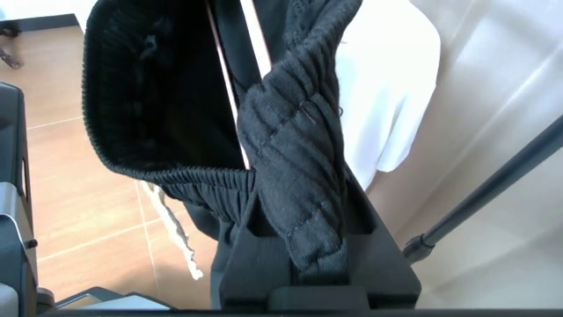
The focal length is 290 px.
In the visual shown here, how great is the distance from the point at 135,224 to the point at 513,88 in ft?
4.71

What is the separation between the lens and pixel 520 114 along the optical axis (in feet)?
1.55

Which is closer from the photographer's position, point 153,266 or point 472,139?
point 472,139

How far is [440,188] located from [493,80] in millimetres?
285

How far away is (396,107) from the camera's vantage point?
65.9 cm

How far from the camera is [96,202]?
1.36 m

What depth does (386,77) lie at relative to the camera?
571 mm

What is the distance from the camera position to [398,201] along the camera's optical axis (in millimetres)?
858

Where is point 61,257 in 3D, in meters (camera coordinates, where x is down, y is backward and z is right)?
(0.423, -1.192, -0.937)

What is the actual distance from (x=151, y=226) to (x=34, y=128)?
965mm

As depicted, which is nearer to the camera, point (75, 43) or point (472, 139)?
point (472, 139)

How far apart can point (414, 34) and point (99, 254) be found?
4.634ft

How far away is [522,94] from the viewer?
459 millimetres

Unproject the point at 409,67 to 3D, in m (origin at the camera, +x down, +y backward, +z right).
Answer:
(-0.187, -0.573, 0.265)

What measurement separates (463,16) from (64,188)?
170.7 cm

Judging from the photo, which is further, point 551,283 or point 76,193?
point 76,193

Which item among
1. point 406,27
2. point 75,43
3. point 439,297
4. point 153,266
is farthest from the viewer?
point 75,43

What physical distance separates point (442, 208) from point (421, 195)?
0.06m

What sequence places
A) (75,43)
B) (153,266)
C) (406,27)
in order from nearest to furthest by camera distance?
(406,27)
(153,266)
(75,43)

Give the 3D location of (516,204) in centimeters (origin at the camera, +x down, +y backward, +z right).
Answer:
(8.9, -54.0, 46.0)

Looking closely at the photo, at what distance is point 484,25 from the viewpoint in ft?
1.64

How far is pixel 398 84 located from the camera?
0.60 metres

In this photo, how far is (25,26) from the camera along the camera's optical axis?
6.857 ft
